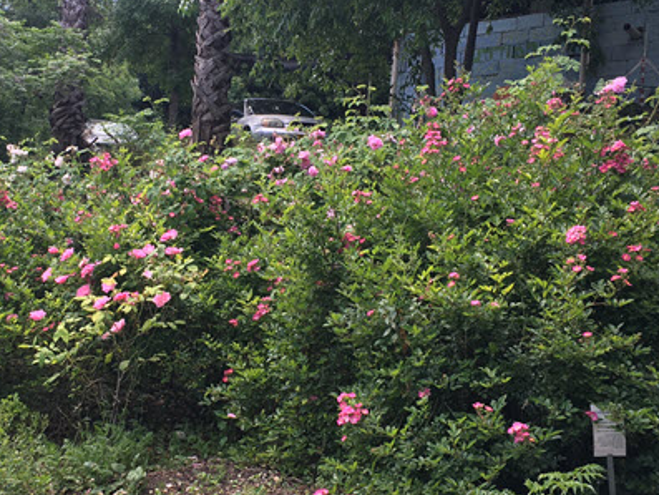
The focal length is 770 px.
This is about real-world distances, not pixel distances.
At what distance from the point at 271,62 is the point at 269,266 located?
789 cm

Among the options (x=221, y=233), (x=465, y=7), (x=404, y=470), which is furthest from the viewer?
(x=465, y=7)

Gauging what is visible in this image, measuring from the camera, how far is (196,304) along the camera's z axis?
396 cm

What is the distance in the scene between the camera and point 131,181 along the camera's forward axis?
15.8 feet

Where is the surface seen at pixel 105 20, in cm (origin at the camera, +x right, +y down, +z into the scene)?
(-665, -676, 2221)

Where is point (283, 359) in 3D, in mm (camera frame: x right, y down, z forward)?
(-214, 508, 3496)

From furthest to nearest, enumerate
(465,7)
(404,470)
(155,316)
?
(465,7) > (155,316) > (404,470)

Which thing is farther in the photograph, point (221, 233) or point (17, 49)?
point (17, 49)

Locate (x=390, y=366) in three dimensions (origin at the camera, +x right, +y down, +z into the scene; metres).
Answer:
(0.24, 0.48, 3.20)

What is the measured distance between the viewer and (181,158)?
4.79 meters

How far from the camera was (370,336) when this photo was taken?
10.6 feet

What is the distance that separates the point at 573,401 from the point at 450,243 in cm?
78

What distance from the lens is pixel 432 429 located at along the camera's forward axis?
3016 millimetres

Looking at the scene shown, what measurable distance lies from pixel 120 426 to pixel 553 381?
2026mm

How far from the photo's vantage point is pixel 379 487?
2998 mm

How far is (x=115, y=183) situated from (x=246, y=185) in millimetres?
879

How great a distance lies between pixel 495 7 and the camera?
40.7ft

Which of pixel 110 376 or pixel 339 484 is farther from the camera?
pixel 110 376

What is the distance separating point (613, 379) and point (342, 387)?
1.05m

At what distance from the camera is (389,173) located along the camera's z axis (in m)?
3.74

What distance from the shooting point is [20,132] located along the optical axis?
1106 centimetres

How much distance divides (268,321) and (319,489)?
0.83 meters
